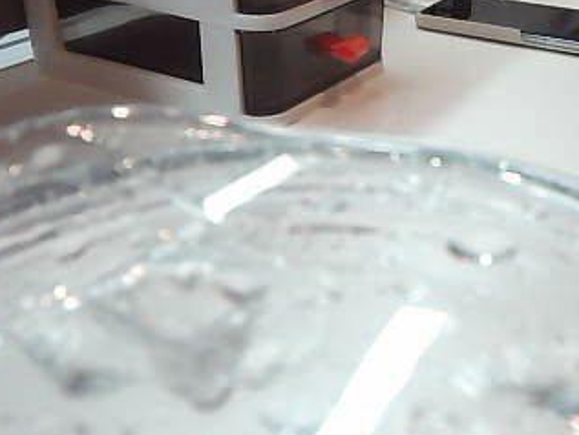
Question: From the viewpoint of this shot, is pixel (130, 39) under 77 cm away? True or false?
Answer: true

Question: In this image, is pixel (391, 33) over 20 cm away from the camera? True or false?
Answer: true

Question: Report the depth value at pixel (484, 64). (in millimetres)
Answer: 520 mm

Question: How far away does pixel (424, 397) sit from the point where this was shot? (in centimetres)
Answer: 25.0 cm

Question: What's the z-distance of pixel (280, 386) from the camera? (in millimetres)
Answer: 260 mm

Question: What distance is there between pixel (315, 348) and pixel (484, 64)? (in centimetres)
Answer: 30.4 cm

